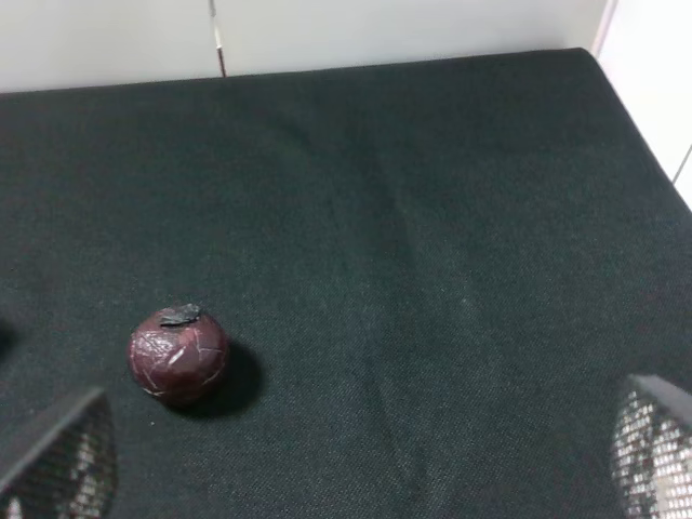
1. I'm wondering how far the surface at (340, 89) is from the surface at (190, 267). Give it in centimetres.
Around 25.2 cm, point to point.
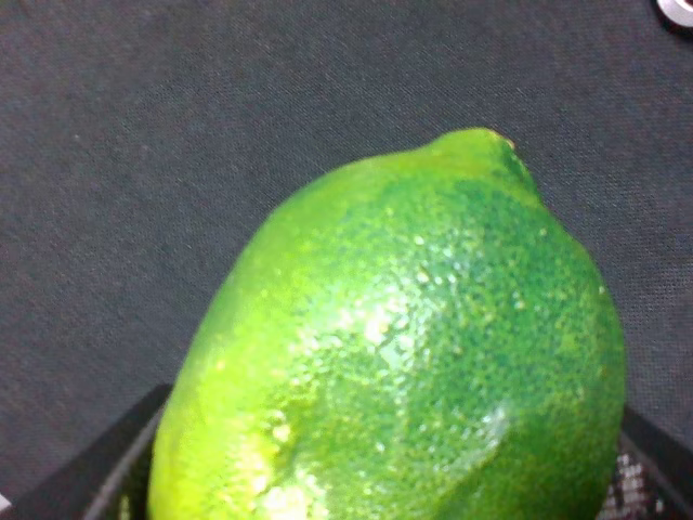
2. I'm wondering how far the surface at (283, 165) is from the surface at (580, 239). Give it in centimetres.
Around 14.0 cm, point to point.
